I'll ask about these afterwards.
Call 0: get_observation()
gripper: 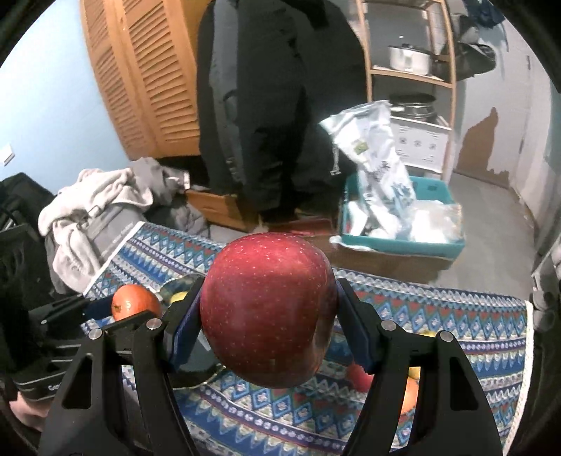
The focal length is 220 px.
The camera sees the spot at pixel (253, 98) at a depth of 18.2 in.
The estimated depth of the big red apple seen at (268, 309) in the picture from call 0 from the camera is 2.7 in.
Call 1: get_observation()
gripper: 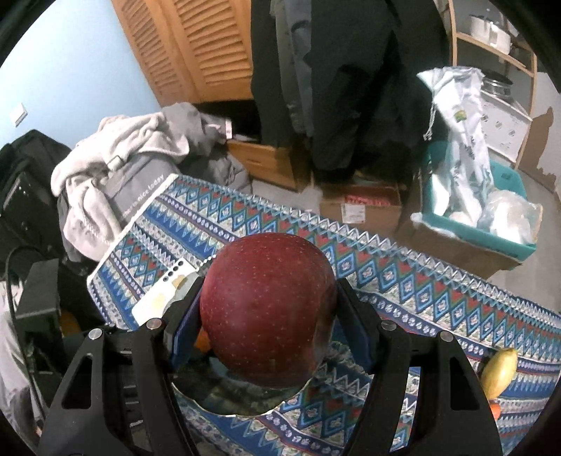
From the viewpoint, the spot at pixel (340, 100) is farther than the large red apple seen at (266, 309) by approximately 11.8 in.
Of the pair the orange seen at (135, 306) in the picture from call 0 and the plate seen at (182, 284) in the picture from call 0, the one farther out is the plate.
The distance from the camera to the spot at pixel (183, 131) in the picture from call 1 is 25.9 in.
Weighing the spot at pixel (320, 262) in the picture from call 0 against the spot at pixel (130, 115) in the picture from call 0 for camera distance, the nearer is the spot at pixel (320, 262) in the picture from call 0.
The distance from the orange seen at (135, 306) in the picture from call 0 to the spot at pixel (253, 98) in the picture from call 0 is 19.7 in.
